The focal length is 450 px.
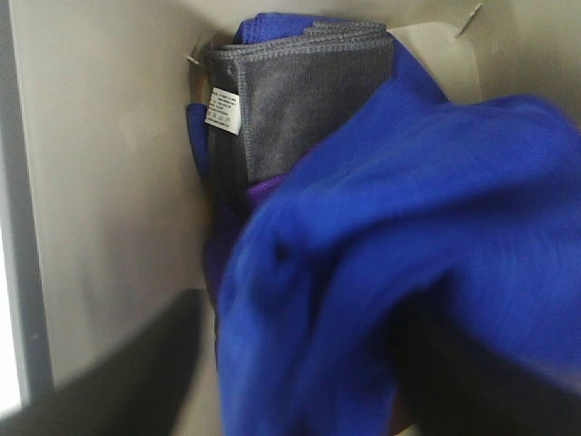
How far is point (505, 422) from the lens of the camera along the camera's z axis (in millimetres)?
82

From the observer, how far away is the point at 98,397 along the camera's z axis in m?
0.090

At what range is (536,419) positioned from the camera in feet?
0.257

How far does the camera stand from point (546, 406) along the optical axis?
0.076m

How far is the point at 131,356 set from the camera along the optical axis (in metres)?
0.103
